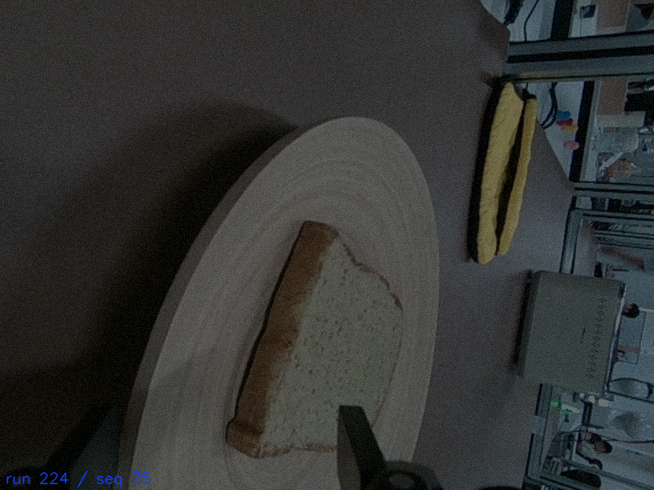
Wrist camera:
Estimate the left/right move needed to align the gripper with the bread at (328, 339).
4.7 centimetres right

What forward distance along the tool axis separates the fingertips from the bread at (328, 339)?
Roughly 11.3 centimetres

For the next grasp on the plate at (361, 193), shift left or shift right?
Right

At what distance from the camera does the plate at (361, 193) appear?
Roughly 29.4 centimetres

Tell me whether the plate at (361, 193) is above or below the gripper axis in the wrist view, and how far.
8.4 centimetres up

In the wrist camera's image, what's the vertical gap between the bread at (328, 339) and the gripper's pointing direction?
0.5 centimetres up

